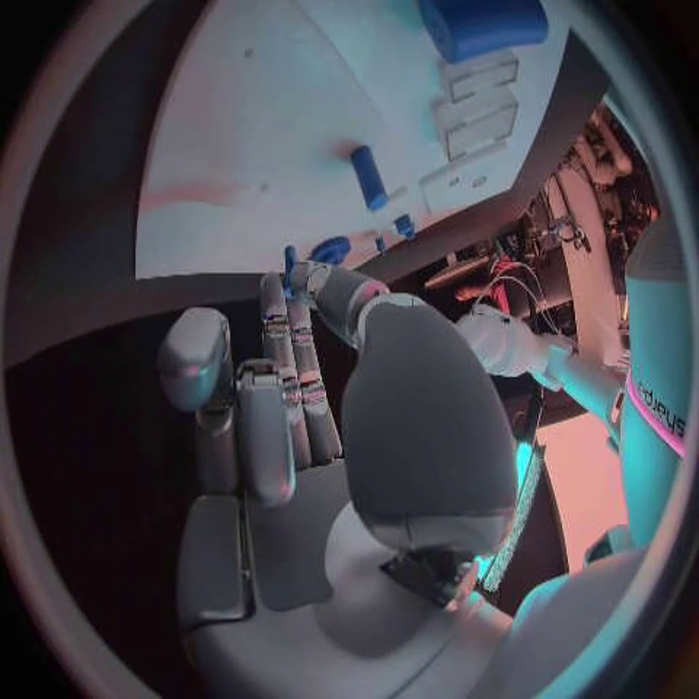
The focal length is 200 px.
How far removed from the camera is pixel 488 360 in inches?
12.27

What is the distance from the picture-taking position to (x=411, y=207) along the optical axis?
236 mm

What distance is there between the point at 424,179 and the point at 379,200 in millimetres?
118

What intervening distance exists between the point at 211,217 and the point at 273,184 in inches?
2.13

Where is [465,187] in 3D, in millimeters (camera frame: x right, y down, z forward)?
(165, -177, 203)

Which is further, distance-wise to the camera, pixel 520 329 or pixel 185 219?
pixel 520 329

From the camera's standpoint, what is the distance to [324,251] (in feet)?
0.849

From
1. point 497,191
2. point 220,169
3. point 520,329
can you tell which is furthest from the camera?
point 520,329

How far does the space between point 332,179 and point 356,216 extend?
78 mm

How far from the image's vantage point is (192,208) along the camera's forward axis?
0.341ft

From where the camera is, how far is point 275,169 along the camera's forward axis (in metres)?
0.114

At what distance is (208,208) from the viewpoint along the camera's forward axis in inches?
4.46

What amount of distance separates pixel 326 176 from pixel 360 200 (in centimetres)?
5.9

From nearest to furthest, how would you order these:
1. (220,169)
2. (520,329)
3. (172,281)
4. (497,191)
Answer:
(220,169)
(172,281)
(497,191)
(520,329)

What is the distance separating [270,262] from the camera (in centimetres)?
24.3

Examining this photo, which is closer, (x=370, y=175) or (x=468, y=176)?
(x=370, y=175)

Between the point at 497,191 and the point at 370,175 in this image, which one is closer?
the point at 370,175

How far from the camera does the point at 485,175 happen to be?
0.591ft

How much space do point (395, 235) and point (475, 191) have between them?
0.149 meters

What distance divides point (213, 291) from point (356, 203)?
0.217 metres

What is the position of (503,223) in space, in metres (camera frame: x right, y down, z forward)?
(0.462, -0.293, 0.414)

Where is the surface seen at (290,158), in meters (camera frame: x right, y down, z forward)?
(-0.038, -0.108, 0.110)

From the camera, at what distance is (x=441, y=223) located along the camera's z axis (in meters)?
0.336
